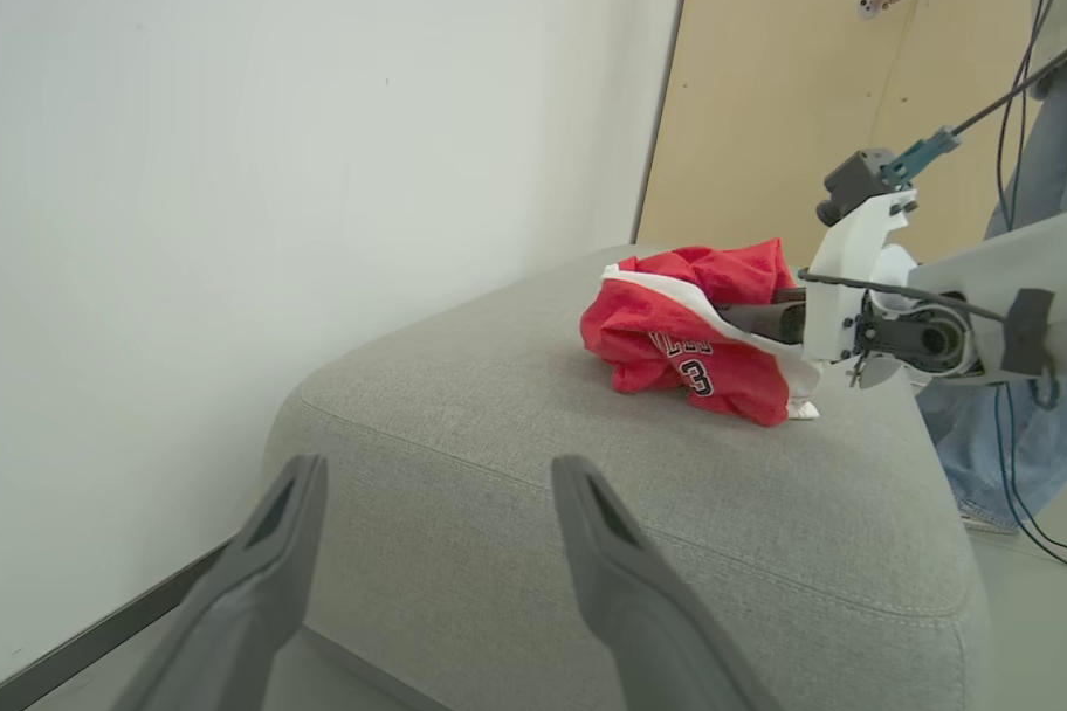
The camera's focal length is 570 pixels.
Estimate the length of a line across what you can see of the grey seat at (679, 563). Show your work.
Actual size ≈ 52.5 cm
Edge pixels: (300, 386), (976, 702)
Apparent size = sqrt((976 - 300)^2 + (702 - 386)^2) = 746 px
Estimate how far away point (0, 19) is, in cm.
40.3
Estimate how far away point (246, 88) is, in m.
0.591
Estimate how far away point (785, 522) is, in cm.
36.0
